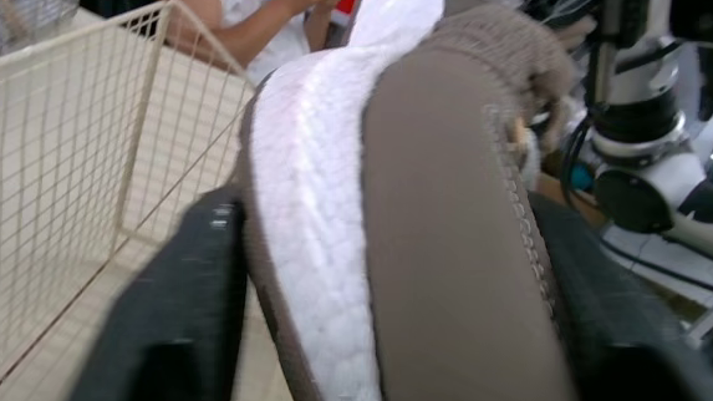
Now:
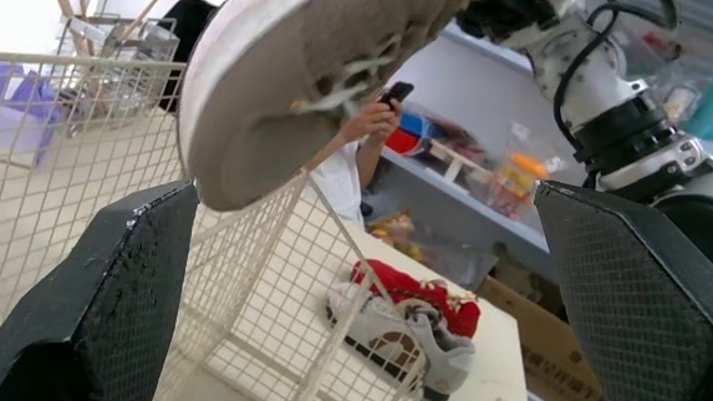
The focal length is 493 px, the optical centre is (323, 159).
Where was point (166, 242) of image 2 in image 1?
on the gripper
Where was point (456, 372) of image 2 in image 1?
hidden
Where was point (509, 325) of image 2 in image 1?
hidden
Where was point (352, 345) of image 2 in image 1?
hidden
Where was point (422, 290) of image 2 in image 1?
hidden
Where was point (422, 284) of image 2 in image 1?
hidden
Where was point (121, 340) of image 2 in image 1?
on the gripper
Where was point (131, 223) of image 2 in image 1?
on the gripper
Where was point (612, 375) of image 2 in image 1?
on the gripper
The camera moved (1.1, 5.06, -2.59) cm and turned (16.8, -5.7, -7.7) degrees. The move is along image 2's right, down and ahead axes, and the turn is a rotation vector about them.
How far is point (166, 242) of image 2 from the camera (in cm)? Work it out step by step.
Same point in image 1: it moves with the camera, so can't triangulate
Estimated depth ≈ 8.3 cm
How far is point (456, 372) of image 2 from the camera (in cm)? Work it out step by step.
Same point in image 1: hidden, so can't triangulate
Estimated depth ≈ 49.0 cm
